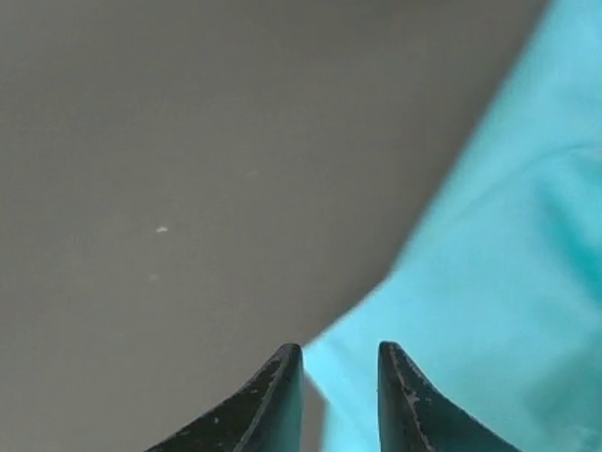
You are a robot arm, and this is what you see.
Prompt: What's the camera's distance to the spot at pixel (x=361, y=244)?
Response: 9.5 inches

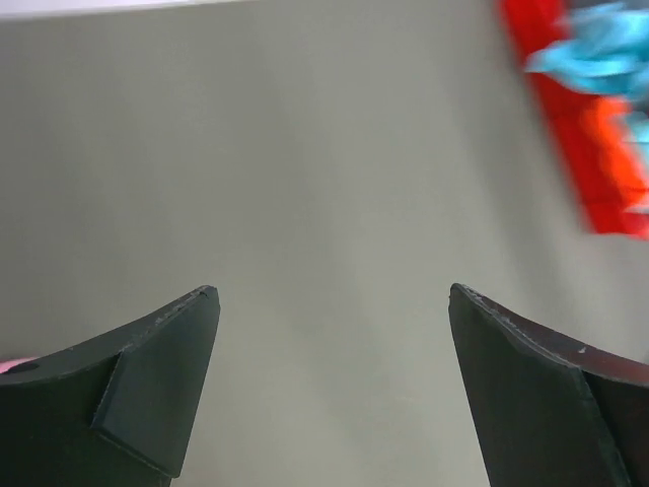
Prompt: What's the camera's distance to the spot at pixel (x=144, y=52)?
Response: 14.3 inches

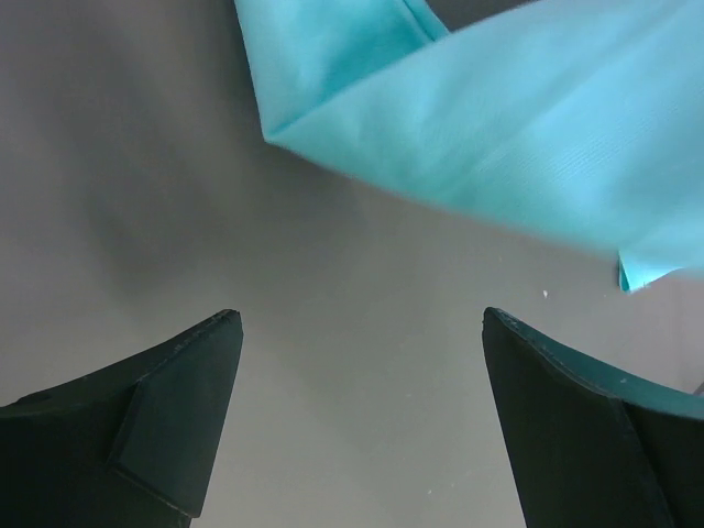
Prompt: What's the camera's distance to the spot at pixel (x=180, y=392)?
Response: 4.0 inches

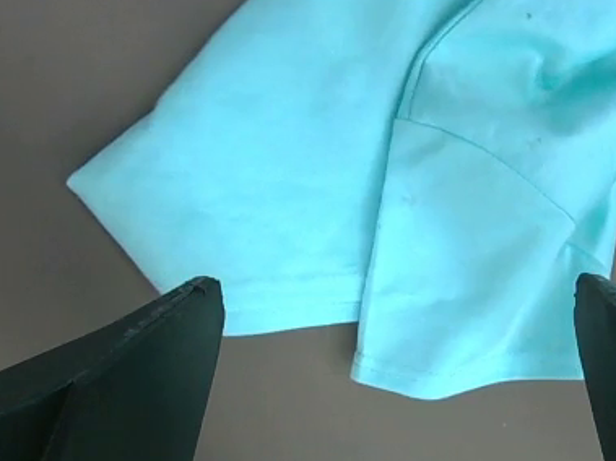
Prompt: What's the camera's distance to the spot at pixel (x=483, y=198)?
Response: 13.4 inches

